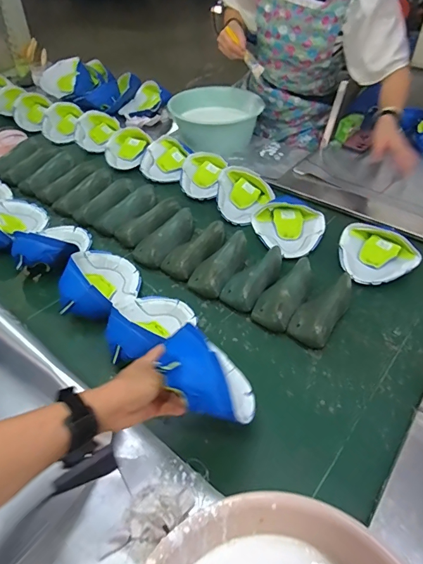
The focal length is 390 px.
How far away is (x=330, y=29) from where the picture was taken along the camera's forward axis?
1.108m

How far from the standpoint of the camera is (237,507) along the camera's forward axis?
0.417 m

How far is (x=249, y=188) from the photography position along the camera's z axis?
3.631 ft

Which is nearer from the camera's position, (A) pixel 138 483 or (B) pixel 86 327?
(A) pixel 138 483

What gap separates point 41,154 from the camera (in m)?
1.215

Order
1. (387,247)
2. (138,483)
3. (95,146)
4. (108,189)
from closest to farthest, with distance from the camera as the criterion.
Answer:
(138,483) → (387,247) → (108,189) → (95,146)

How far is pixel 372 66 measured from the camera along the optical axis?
1.133m

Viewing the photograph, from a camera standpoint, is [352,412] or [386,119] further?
[386,119]

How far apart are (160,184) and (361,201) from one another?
618 millimetres

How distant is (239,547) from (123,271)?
23.32 inches

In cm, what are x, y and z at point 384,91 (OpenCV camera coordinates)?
(50.5, -55.5, 114.2)

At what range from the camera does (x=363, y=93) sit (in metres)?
1.312

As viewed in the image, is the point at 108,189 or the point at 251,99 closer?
the point at 108,189

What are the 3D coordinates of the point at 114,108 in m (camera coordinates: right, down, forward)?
(-0.378, -0.673, 1.524)

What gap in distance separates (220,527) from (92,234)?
0.754 m

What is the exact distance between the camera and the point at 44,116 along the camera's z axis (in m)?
1.435

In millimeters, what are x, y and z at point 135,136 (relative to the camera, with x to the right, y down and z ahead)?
(-252, -483, 1304)

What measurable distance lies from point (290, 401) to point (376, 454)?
0.151 meters

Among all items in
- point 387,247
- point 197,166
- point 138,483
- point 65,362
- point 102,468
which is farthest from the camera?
point 197,166

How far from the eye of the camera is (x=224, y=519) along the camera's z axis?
16.39 inches

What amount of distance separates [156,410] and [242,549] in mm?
186

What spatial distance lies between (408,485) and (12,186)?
47.85 inches

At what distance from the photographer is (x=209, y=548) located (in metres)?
0.431
